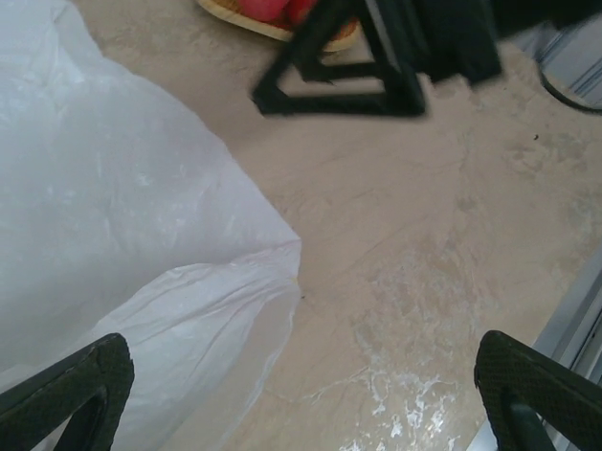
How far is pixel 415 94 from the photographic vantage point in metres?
0.137

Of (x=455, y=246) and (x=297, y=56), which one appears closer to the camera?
(x=297, y=56)

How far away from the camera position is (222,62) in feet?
1.261

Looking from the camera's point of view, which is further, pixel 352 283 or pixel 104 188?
pixel 352 283

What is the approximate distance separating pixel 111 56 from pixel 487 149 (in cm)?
40.7

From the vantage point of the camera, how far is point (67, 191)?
252 millimetres

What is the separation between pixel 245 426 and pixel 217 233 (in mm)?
133

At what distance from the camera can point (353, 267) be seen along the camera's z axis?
1.018ft

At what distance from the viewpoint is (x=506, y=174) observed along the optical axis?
1.340 feet

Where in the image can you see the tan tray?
(231, 9)

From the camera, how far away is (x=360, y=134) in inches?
15.08

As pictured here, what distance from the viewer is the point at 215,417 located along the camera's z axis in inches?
9.31

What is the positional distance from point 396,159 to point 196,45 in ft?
0.789

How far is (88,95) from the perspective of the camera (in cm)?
25.8

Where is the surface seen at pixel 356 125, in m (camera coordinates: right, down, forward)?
(0.058, -0.103, 0.387)

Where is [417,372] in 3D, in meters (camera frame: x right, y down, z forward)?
(0.088, 0.111, 0.282)

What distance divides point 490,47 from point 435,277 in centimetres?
22.8

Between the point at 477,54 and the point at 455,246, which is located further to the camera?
the point at 455,246
